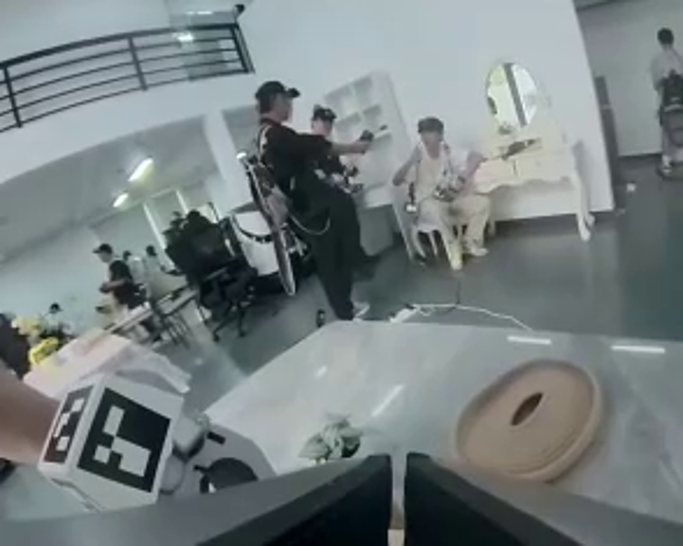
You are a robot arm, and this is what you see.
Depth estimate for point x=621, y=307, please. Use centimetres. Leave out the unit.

155

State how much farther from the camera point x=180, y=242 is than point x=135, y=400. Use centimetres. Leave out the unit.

310

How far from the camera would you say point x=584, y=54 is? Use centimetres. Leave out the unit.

213

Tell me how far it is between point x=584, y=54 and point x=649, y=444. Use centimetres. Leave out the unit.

312

